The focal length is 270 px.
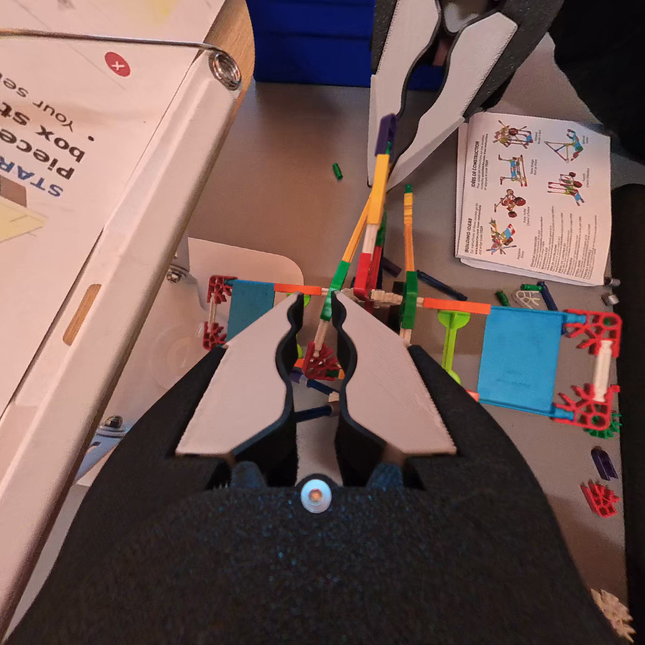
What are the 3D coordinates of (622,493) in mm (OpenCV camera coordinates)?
(256, 146, 231)

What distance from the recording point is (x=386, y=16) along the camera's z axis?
0.151 m

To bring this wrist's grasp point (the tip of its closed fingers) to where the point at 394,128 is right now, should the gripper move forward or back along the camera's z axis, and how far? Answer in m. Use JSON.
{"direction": "forward", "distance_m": 0.027}

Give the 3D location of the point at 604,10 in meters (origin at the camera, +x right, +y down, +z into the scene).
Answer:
(0.204, -0.225, 0.195)

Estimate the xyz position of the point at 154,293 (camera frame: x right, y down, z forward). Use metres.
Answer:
(-0.052, -0.009, 0.083)

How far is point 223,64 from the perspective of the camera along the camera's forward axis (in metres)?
0.096

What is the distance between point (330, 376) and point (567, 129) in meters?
0.388

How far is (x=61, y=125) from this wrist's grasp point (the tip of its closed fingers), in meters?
0.114

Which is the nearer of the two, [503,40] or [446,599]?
[446,599]

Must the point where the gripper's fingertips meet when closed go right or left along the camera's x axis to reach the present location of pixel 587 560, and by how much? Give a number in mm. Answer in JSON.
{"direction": "right", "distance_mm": 213}

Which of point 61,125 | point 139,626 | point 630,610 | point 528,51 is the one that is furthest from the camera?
point 630,610

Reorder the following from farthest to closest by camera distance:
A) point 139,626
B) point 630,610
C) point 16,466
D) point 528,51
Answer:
point 630,610
point 528,51
point 16,466
point 139,626

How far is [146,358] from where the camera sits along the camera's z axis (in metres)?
0.238

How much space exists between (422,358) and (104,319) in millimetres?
93

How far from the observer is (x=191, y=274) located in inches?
10.28

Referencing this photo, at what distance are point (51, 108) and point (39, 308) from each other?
0.059 meters

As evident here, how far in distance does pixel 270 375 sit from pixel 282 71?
1.265 ft

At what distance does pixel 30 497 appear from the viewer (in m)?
0.061

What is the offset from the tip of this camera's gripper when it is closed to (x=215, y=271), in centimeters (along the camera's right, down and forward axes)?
(-10.4, -3.4, 11.1)

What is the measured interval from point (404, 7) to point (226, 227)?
208 mm

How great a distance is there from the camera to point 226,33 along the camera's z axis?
120mm

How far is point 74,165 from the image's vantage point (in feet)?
0.271

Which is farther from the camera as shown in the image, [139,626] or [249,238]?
[249,238]

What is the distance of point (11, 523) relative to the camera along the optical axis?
5.9 cm

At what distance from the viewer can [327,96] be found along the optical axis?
0.327 meters

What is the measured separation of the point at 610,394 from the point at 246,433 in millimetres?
189
